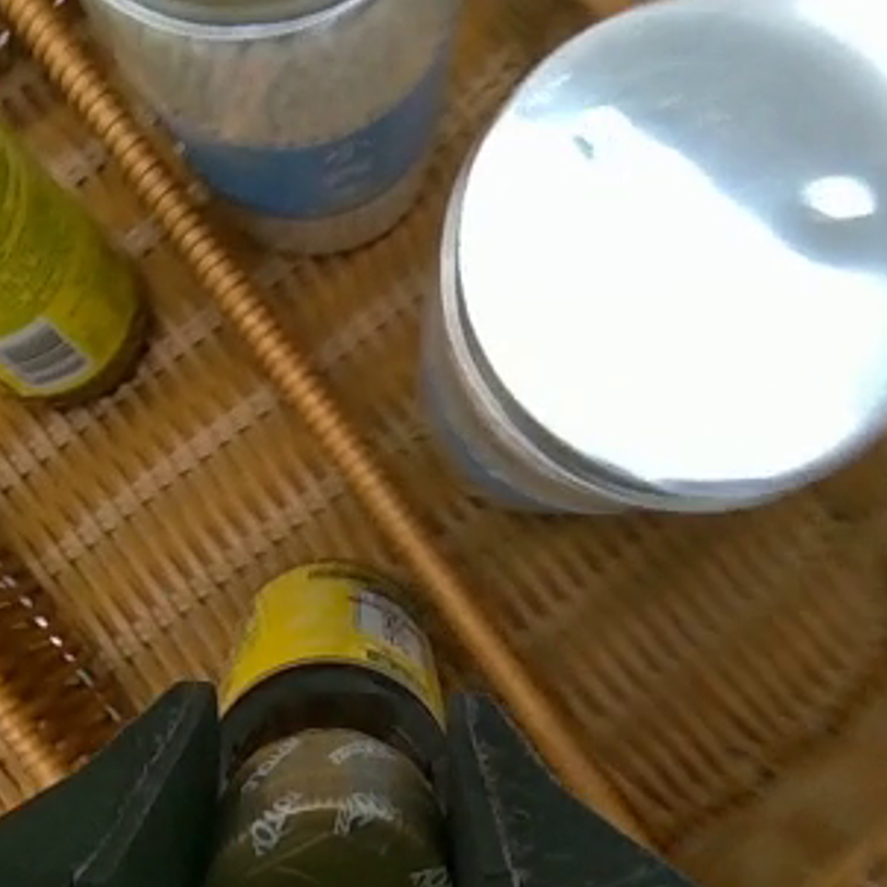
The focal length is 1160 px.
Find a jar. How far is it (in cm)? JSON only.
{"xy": [274, 16], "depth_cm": 13.7}
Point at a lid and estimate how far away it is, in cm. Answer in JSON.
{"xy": [706, 251], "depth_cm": 13.1}
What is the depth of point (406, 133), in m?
0.212
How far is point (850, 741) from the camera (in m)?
0.279
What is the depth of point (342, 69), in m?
0.160
